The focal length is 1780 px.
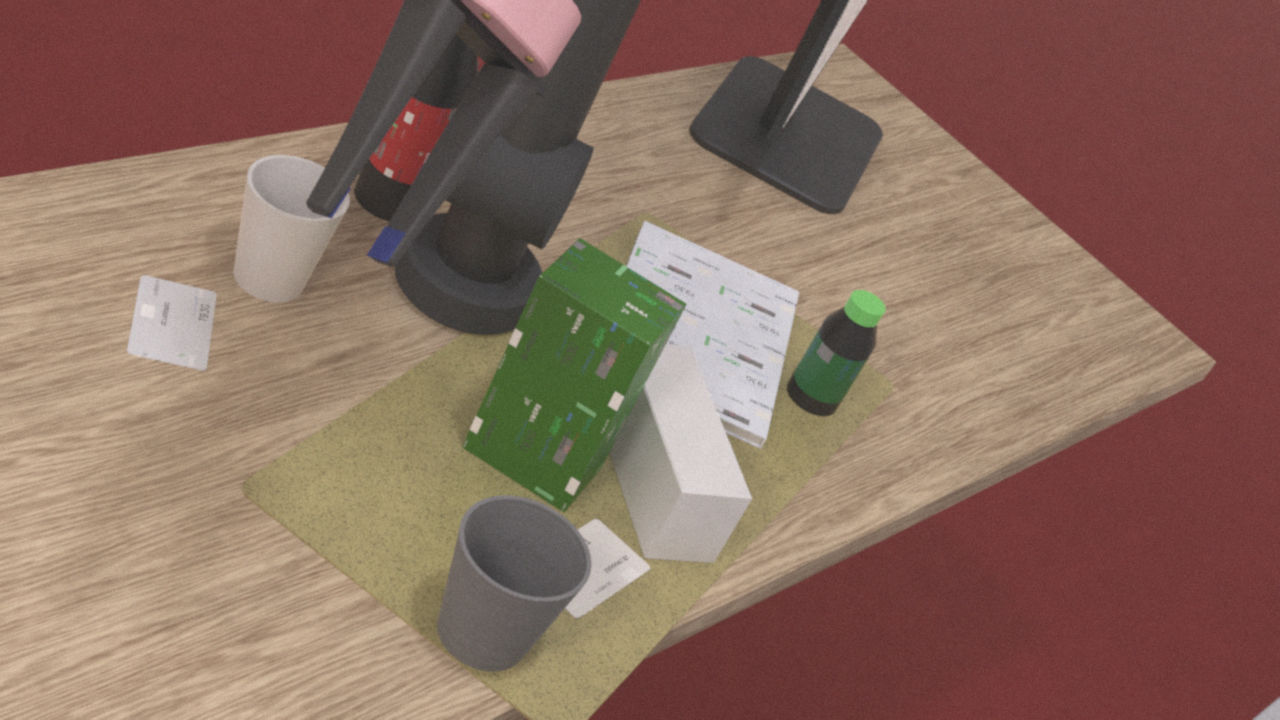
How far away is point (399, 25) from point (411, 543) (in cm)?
43.4

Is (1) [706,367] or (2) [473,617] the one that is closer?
(2) [473,617]

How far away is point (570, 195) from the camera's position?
1341mm

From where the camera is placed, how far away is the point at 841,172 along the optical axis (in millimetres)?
1765

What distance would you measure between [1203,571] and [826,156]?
51.56 inches

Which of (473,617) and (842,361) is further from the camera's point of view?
(842,361)

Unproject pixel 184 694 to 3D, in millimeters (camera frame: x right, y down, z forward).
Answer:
(-261, 191, 1021)

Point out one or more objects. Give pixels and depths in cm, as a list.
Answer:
- cup (277, 235): 125.8 cm
- card (172, 323): 124.7 cm

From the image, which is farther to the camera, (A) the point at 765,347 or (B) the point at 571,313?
(A) the point at 765,347

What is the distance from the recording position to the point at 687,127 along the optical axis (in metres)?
1.735

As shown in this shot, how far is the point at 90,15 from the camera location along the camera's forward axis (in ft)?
8.955

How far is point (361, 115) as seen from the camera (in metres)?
0.837

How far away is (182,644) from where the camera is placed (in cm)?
104.6

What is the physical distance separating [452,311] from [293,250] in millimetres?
136

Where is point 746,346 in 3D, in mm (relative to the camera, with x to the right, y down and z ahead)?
(88, -11, 1472)

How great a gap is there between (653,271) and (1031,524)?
1349 mm

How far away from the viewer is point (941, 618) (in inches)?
95.85

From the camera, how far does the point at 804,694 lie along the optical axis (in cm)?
222.3
